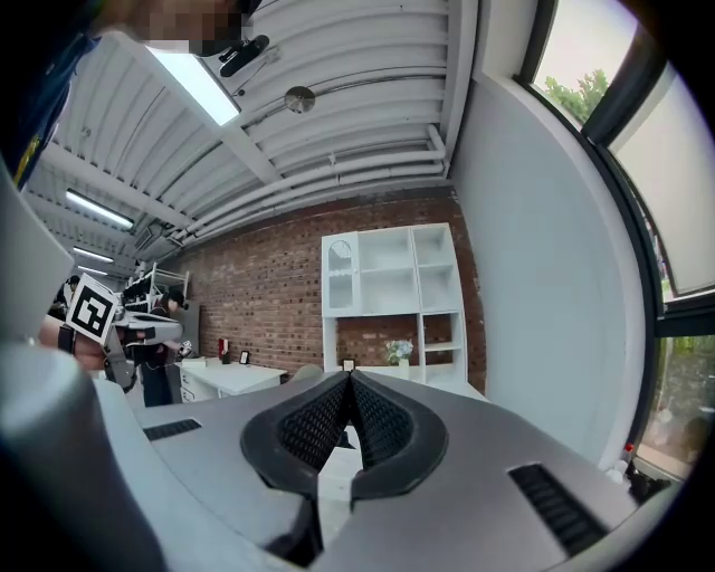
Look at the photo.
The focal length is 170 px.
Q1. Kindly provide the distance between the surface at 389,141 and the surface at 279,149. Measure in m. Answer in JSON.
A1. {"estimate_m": 1.11}

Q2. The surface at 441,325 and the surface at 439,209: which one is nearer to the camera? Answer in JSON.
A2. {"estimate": "surface at 441,325"}

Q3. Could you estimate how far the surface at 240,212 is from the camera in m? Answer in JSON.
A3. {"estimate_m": 1.68}

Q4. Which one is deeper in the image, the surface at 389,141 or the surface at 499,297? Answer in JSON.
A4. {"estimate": "surface at 389,141"}

